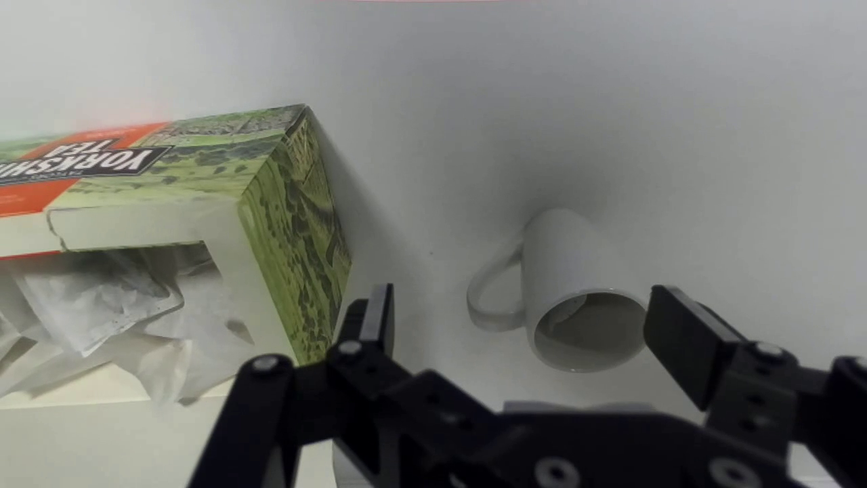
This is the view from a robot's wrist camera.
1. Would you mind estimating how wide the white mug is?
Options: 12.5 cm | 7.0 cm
7.0 cm
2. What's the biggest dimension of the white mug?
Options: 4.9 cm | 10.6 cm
10.6 cm
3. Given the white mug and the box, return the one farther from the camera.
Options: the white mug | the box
the white mug
